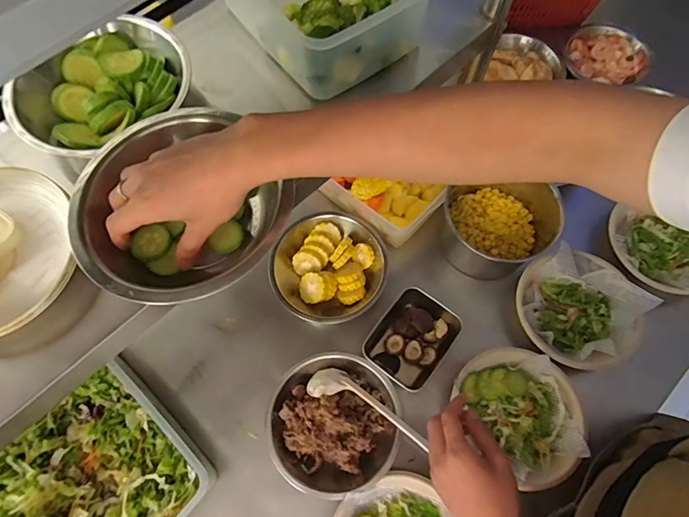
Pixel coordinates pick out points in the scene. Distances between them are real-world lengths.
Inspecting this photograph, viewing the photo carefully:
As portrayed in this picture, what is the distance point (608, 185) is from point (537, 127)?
61 millimetres

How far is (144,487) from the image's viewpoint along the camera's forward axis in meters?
0.540

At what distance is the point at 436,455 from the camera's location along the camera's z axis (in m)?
0.449

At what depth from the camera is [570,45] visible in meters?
0.847

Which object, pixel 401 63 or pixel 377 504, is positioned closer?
pixel 401 63

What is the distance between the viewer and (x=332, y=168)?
32.7 centimetres

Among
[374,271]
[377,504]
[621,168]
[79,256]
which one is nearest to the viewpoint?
[621,168]

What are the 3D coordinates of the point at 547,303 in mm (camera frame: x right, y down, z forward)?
(319, 71, 675)

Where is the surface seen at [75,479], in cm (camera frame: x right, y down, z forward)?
(-33.6, 27.6, 53.3)

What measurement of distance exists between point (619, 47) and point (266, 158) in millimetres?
871

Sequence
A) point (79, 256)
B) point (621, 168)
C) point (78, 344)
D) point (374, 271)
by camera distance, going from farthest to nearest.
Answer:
point (374, 271) > point (78, 344) > point (79, 256) > point (621, 168)

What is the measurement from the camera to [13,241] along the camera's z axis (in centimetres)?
41.9

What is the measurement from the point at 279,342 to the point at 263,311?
0.199 feet

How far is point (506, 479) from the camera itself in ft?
1.399

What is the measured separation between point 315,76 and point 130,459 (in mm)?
529

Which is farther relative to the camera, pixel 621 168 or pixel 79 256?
pixel 79 256

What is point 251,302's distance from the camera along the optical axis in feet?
2.399

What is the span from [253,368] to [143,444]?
0.197m

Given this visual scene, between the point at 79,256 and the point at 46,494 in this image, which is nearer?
the point at 79,256

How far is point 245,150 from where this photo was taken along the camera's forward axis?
319 mm

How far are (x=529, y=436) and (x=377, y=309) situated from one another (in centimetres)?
31.5

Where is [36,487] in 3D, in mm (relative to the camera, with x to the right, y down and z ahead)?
(-360, 268, 500)

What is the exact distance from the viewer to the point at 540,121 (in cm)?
28.7
